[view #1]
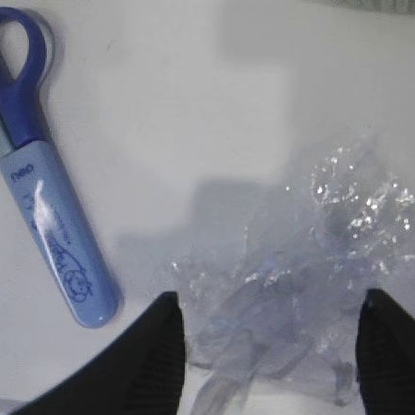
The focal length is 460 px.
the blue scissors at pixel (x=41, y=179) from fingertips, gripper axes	left: 8 centimetres / up: 1 centimetre / forward: 5 centimetres
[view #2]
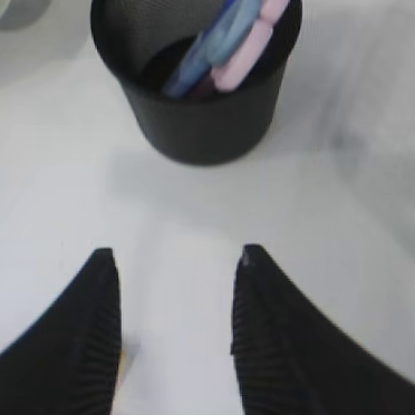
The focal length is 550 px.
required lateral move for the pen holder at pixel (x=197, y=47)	right
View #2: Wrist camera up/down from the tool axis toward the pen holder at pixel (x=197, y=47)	up
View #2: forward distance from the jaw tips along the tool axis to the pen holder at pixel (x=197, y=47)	14 centimetres
